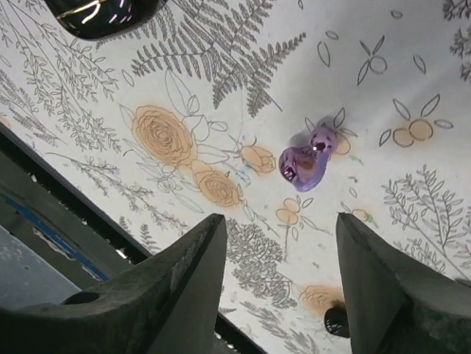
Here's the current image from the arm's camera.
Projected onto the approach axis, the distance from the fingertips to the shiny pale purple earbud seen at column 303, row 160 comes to 4 centimetres.
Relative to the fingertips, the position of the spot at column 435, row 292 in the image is lower.
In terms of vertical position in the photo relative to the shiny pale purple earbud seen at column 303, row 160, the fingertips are further down.
